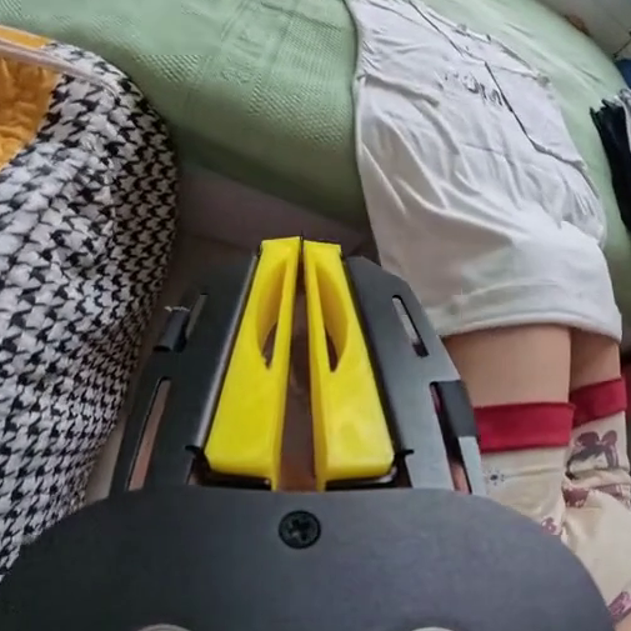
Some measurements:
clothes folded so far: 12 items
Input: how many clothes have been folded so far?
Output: 12 items
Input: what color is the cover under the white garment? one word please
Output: green
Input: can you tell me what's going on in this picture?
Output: a black gripper with closed yellow fingers points toward a green-covered bed with a white garment hanging over its edge, with a black and white houndstooth bag on the left.
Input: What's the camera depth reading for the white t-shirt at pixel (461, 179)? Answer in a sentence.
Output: The white t-shirt at pixel (461, 179) lies at roughly 44.9 cm from the camera.
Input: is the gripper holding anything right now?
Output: no, nothing
